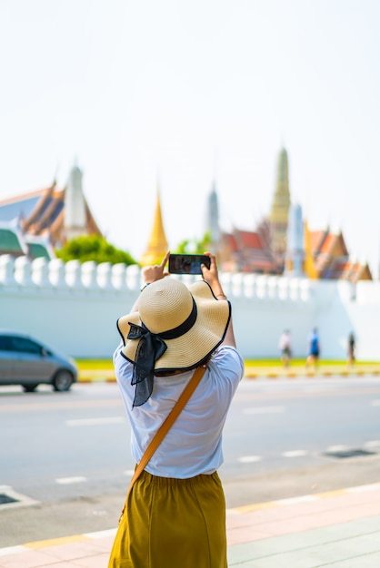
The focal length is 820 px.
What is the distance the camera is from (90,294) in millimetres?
34812

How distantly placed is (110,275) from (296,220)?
35536 mm

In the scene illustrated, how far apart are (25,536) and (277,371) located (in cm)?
2445

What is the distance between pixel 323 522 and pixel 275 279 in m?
37.9

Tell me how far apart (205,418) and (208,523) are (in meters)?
0.41

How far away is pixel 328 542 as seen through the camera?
5.98 metres

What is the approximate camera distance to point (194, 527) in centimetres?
318

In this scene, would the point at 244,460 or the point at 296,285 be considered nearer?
the point at 244,460

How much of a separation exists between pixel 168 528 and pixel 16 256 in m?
63.5

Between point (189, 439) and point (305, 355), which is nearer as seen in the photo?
point (189, 439)

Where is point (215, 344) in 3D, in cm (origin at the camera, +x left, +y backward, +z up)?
(-10, -321, -24)

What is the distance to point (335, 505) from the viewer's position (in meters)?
7.49

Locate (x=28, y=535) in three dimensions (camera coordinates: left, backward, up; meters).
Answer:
(1.29, -6.57, -2.02)

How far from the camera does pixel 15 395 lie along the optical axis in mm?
18359

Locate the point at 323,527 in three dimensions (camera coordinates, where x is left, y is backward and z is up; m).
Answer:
(-1.06, -6.52, -1.94)

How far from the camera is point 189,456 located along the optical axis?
3287 millimetres

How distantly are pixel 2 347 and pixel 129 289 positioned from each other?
683 inches

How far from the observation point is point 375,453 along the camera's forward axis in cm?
1162

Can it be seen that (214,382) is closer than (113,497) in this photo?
Yes

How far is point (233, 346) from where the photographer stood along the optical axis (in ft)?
11.9

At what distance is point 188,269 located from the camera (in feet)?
12.8

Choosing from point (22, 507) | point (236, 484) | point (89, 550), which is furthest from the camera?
point (236, 484)

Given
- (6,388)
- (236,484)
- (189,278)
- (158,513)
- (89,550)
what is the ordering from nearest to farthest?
(158,513)
(89,550)
(236,484)
(6,388)
(189,278)
